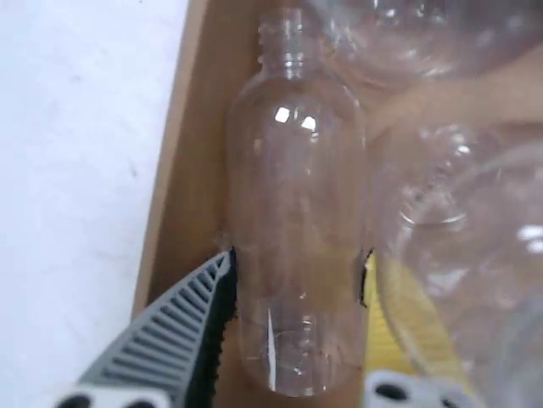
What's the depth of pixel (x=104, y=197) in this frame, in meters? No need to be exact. approx. 0.17 meters
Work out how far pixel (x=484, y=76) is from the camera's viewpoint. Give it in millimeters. approx. 139 millimeters
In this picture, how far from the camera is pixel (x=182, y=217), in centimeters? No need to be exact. approx. 13 centimeters
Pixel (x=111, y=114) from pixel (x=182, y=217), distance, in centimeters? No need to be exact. approx. 6 centimeters
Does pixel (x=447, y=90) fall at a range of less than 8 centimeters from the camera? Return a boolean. false
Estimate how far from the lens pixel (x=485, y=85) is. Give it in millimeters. approx. 139 millimeters
